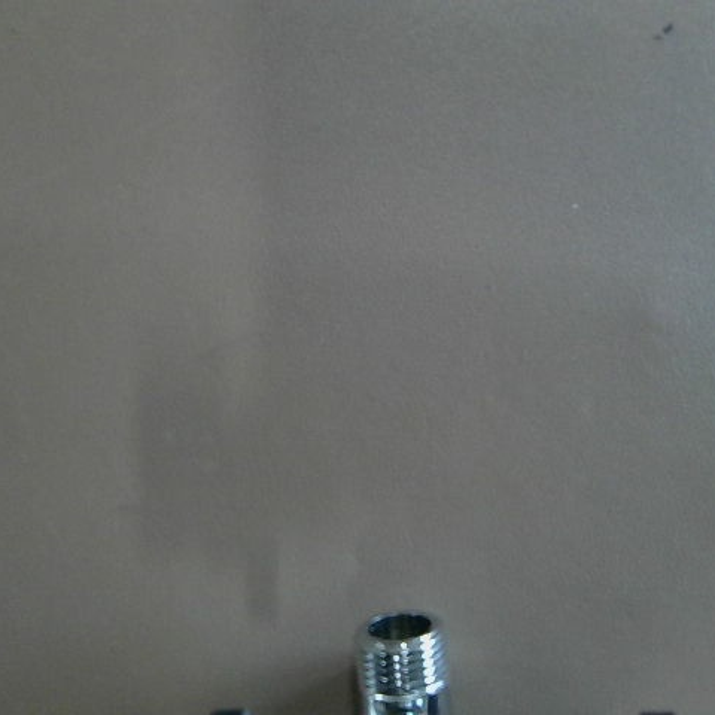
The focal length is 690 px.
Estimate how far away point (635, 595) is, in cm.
18.4
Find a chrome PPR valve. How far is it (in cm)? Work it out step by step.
Location: (402, 659)
Opposite edges: (357, 665), (446, 662)
Apparent size = sqrt((446 - 357)^2 + (665 - 662)^2) = 89 px
Physical size: about 2.4 cm
Depth = focal length * physical size / apparent size = 690 * 2.4 / 89 = 18.6 cm
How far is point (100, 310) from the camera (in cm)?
18.8
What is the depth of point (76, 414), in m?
0.190
